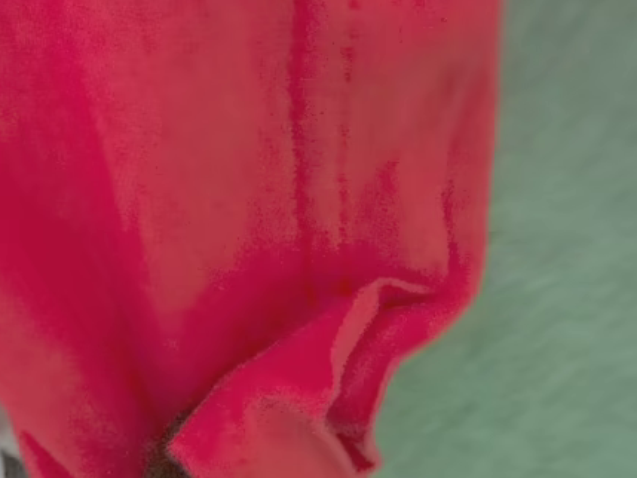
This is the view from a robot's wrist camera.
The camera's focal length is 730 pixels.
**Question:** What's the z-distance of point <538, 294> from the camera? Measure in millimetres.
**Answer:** 96 millimetres

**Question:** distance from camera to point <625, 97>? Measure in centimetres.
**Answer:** 8.1 centimetres

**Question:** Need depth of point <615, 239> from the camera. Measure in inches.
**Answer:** 3.5 inches

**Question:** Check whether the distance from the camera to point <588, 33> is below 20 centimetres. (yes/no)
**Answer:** Yes

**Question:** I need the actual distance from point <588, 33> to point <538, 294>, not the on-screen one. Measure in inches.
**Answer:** 1.3 inches

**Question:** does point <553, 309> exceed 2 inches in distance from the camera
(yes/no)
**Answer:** Yes

